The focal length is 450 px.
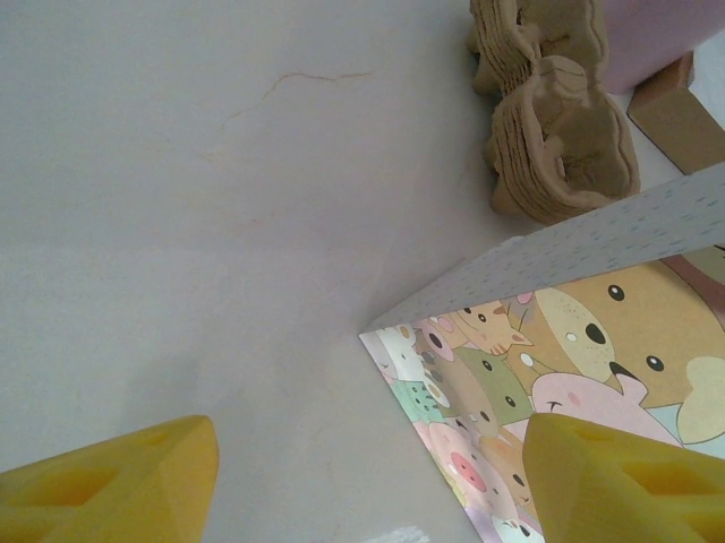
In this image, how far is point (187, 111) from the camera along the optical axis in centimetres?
28.1

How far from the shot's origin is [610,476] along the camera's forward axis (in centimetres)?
6.4

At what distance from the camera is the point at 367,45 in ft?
1.147

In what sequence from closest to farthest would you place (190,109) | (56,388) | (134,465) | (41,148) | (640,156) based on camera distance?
(134,465), (56,388), (41,148), (190,109), (640,156)

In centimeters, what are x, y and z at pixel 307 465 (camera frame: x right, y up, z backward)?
(-3.3, -11.5, -26.3)

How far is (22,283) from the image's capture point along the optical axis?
0.227m

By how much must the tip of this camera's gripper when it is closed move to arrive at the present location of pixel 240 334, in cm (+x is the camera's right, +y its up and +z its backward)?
(-7.4, -0.3, -17.1)

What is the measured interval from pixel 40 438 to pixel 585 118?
40.7 cm

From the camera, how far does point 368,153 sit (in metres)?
0.328

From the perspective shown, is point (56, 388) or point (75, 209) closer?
point (56, 388)

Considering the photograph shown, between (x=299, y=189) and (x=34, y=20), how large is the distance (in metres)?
0.179

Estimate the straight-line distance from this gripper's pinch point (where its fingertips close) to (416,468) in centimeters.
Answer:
21.9

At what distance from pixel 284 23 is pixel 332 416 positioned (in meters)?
0.279

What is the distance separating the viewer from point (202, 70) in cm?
29.1

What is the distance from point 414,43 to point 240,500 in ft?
1.175

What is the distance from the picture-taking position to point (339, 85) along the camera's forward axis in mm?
331

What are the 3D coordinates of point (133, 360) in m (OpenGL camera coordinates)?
(-0.124, -0.048, -0.239)

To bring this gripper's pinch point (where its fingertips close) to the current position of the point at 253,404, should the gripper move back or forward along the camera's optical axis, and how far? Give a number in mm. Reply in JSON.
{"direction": "forward", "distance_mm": 165}

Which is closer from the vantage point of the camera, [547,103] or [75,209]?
[75,209]

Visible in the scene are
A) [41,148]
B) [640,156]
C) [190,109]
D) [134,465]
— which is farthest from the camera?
[640,156]

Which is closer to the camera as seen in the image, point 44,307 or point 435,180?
point 44,307

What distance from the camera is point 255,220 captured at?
0.928ft

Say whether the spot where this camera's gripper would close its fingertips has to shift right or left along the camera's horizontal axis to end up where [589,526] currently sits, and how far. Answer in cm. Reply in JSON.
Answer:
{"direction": "right", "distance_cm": 3.4}

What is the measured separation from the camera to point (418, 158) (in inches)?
13.57

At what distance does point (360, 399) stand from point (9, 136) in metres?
0.250

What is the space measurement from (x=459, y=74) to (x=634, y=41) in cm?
17.5

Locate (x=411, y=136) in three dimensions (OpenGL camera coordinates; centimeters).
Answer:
(3.8, 10.5, -34.7)
